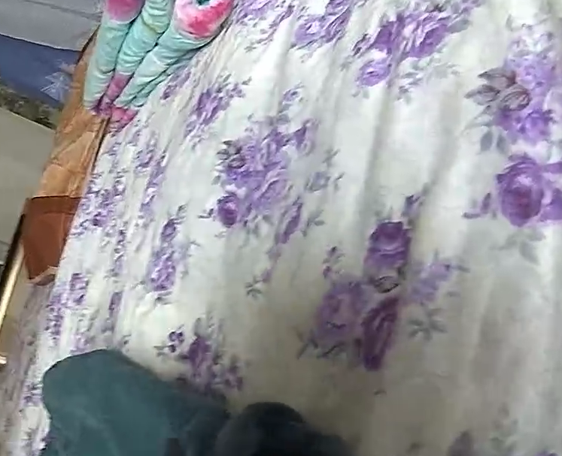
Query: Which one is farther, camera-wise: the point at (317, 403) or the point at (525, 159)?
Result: Farther: the point at (317, 403)
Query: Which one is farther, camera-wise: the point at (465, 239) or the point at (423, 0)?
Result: Farther: the point at (423, 0)
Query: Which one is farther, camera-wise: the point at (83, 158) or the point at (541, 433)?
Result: Farther: the point at (83, 158)
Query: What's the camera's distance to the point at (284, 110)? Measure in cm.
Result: Close to 23.4 centimetres.
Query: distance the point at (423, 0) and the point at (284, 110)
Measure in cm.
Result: 9.3 centimetres or so.
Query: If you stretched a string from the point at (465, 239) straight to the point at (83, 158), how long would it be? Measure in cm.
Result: Roughly 69.0 centimetres.
